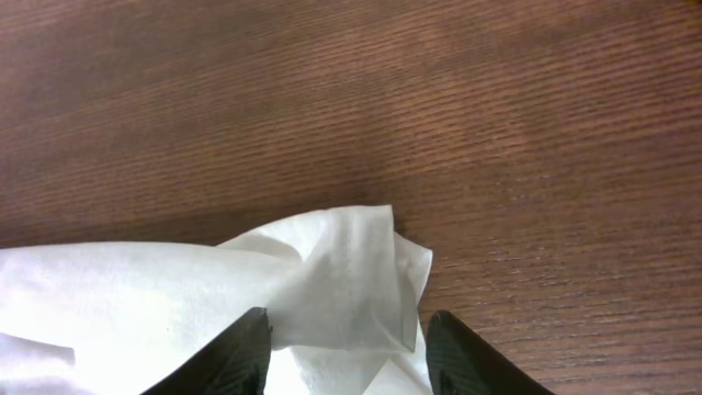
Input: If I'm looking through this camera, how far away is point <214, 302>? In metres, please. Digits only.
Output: 0.133
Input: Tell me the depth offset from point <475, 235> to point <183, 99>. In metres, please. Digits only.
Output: 0.034
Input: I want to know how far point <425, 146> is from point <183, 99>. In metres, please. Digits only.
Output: 0.112
